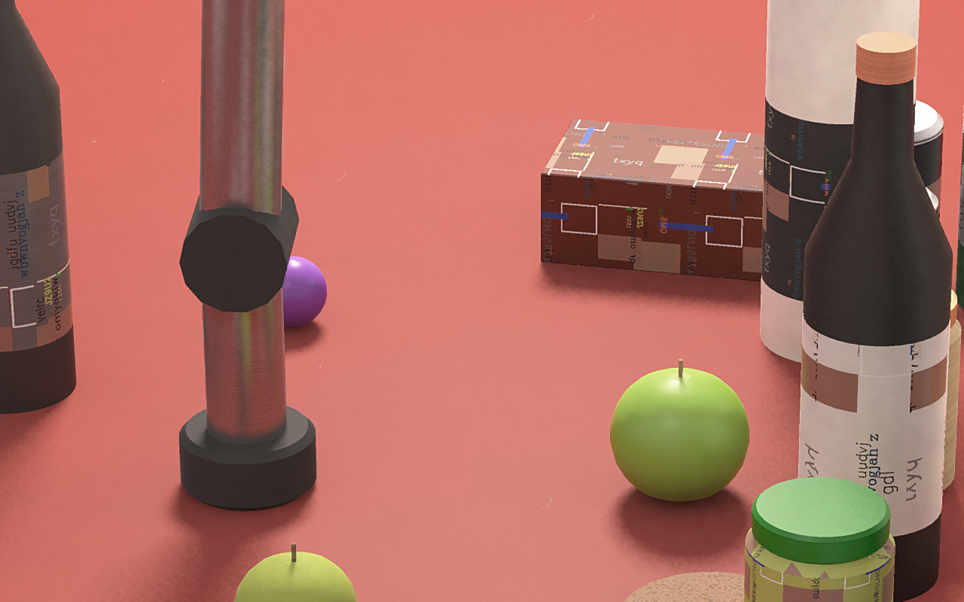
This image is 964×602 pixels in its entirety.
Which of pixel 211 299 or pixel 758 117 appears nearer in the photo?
pixel 211 299

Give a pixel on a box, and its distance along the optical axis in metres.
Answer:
(654, 200), 2.404 metres

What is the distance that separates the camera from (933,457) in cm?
201.1

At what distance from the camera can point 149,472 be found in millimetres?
2178

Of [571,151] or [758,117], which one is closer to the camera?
[571,151]

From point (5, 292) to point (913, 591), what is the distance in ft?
1.822

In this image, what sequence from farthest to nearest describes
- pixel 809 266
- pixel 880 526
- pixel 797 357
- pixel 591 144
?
pixel 591 144 > pixel 797 357 > pixel 809 266 > pixel 880 526

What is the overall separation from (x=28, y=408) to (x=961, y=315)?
57.0cm

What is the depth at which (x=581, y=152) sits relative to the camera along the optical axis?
2.446 metres

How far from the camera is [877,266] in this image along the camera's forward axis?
1.954m

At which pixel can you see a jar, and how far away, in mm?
(819, 544), 1843 mm

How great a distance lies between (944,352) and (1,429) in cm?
56.9

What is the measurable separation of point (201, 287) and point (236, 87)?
0.115m

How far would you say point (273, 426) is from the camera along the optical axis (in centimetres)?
213.4

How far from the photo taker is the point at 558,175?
2.413m

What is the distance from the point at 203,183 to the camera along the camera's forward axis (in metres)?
2.079

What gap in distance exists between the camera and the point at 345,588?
1956mm

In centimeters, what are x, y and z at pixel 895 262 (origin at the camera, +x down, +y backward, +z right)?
(-2.0, -195.4, 20.9)

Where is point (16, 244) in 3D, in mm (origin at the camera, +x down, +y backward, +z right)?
(-32, -2206, -266)
